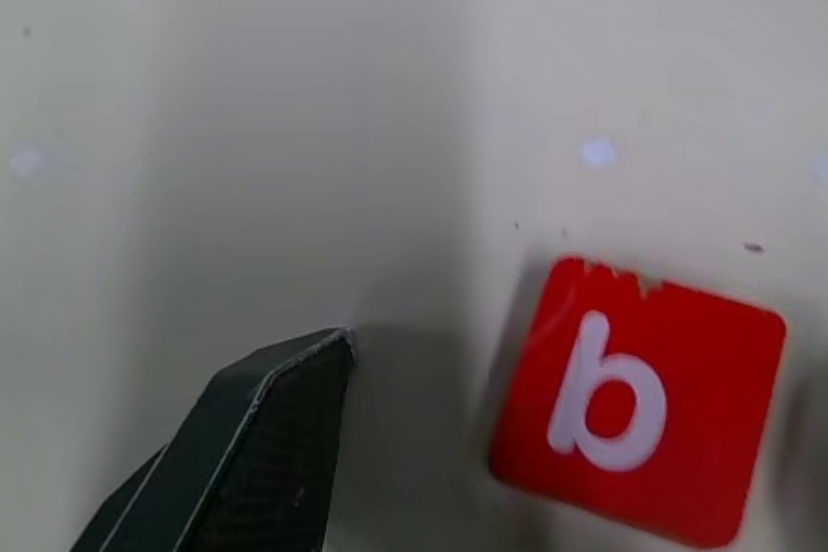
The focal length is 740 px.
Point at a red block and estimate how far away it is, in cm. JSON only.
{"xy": [631, 420], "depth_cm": 9.0}
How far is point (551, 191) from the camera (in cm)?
10.9
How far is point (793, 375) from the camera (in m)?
0.10
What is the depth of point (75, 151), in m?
0.12
